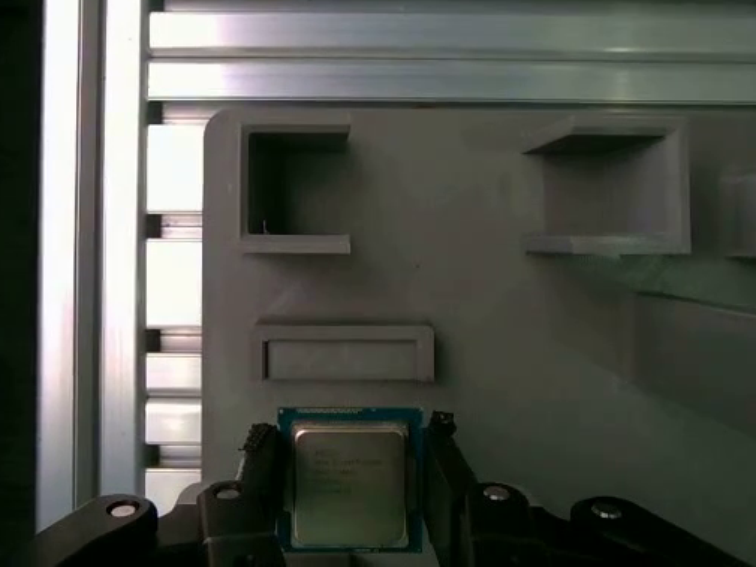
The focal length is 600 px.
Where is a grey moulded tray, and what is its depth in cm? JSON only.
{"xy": [613, 171], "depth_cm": 19.1}
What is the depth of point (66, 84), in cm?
20.9
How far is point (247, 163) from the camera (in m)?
0.166
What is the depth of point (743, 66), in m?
0.211
